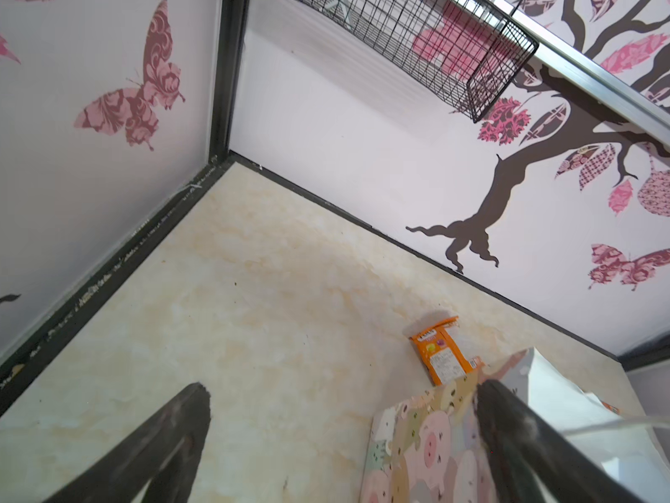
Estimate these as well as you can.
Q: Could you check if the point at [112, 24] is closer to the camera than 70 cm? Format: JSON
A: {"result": true}
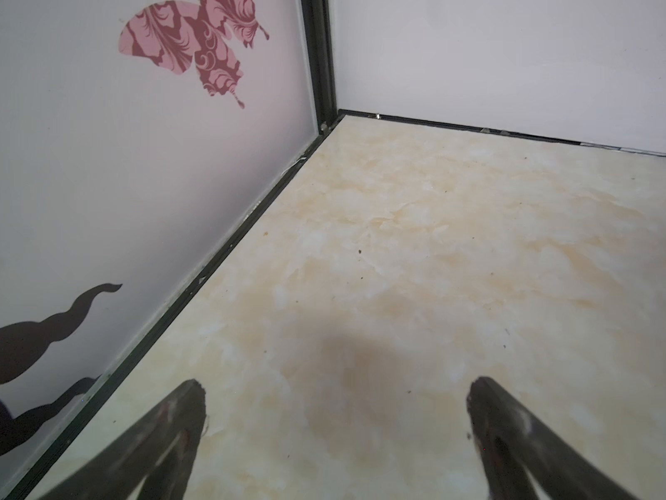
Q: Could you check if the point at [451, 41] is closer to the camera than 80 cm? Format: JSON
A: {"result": true}
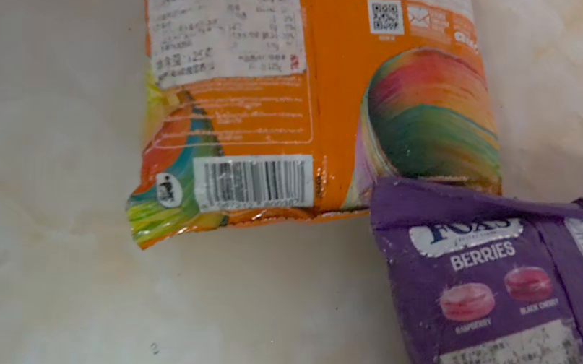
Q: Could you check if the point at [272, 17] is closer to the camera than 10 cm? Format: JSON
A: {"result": false}
